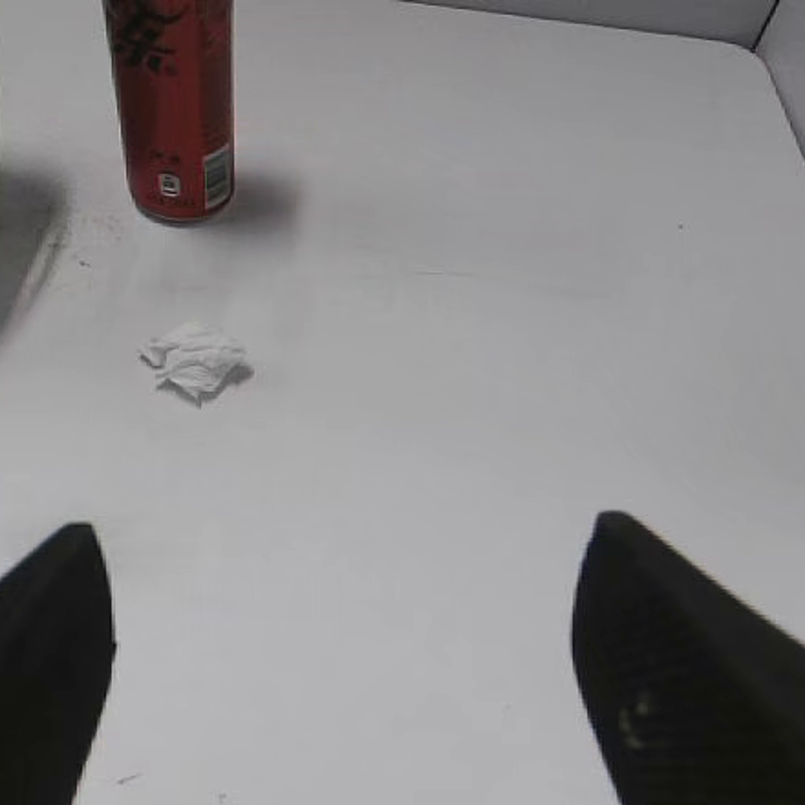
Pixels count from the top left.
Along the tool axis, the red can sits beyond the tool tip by 13 inches.
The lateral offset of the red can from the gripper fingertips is 3 inches to the left.
